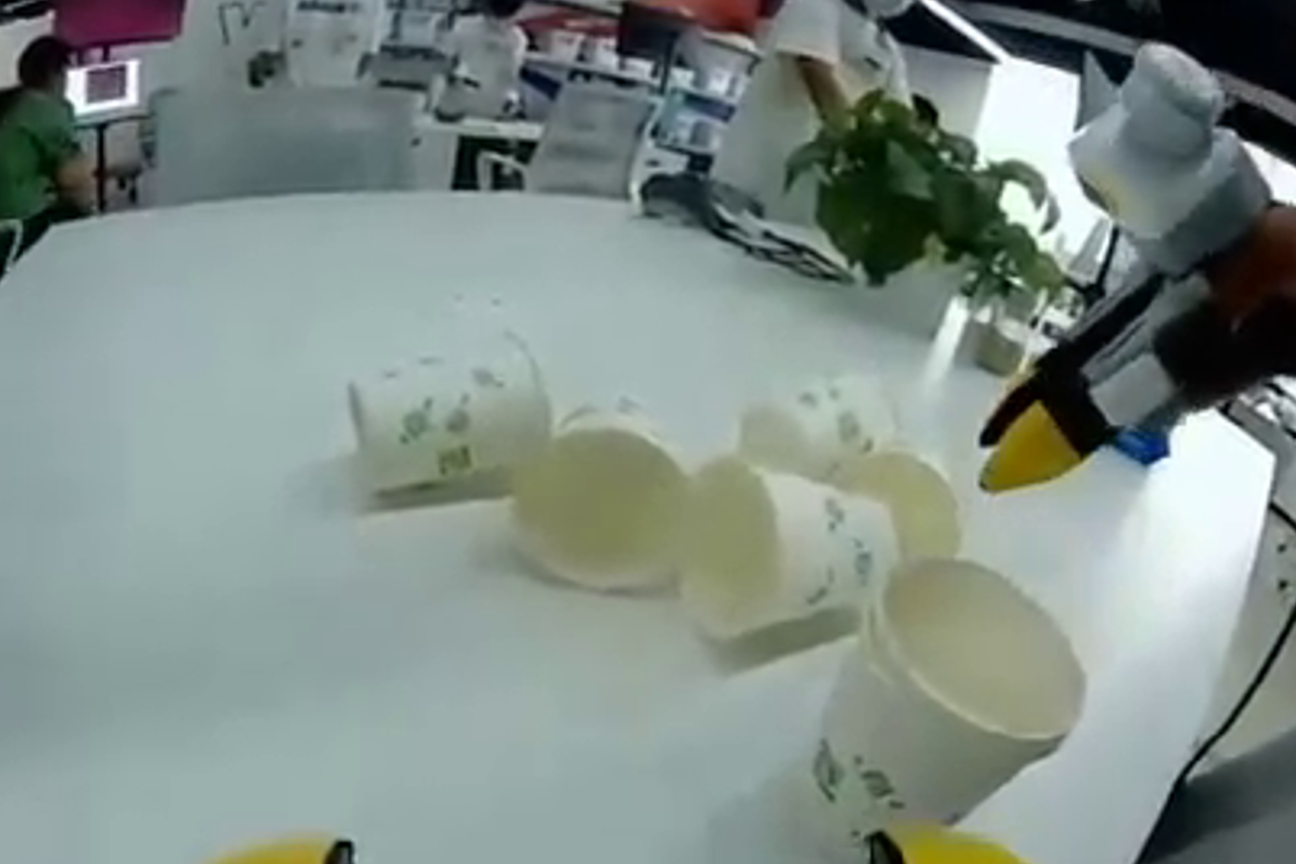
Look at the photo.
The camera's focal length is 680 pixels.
- What is the distance between the white paper cup at column 775, row 546 and the potted plant at column 904, row 188, measured point to point (m)?
= 0.655
- I need to know which is nearer the camera, the potted plant at column 904, row 188 or the white paper cup at column 775, row 546.
= white paper cup
- How much jaw opening does the white paper cup at column 775, row 546 require (m)?
= 0.058
